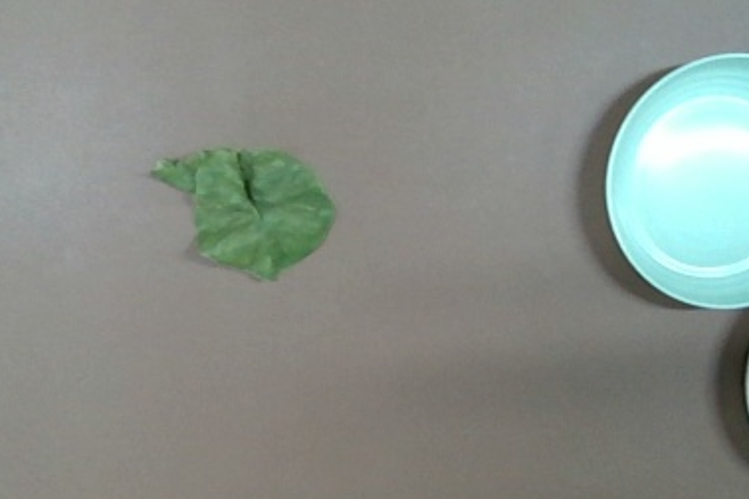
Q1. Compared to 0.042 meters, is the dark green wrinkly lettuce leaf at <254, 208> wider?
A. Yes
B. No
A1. A

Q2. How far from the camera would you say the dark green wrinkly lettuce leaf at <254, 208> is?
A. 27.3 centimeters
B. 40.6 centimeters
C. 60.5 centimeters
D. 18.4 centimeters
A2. C

